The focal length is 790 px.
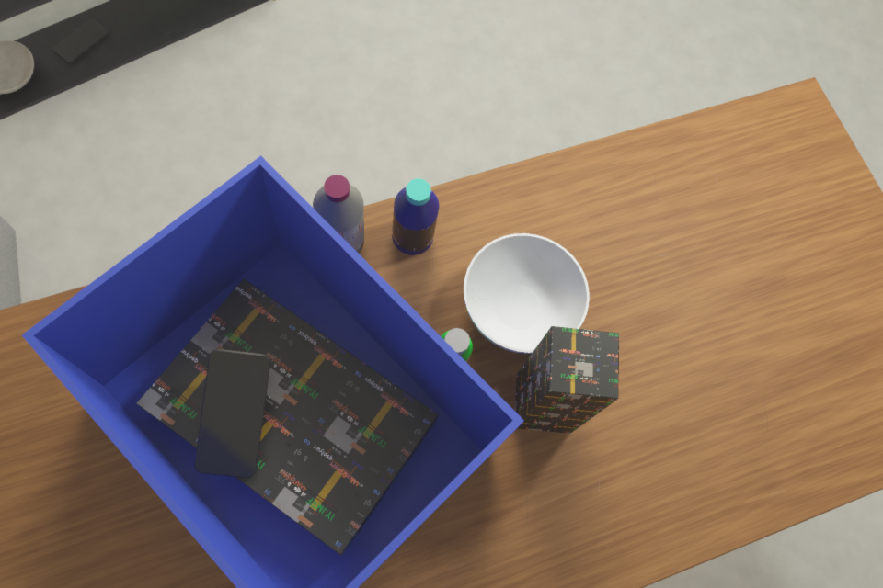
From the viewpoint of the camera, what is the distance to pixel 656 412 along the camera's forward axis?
1.028 metres

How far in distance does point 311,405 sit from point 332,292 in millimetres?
161

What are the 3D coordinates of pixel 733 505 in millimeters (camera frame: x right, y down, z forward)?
(368, 267, 995)

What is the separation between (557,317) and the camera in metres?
1.046

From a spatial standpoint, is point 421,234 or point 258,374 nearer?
point 258,374

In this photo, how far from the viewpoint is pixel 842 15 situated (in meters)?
2.401

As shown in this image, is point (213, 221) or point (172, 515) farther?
point (172, 515)

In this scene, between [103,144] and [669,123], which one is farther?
[103,144]

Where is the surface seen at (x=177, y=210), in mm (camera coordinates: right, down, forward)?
(-669, -211, 2000)

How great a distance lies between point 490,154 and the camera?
2133mm

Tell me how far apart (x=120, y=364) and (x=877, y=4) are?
2469 mm

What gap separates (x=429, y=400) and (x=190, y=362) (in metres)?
0.295

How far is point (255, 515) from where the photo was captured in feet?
3.083

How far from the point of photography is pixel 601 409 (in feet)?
2.835

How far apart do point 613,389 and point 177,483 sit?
0.476 meters

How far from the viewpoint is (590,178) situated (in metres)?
1.137

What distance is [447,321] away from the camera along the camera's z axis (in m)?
1.046
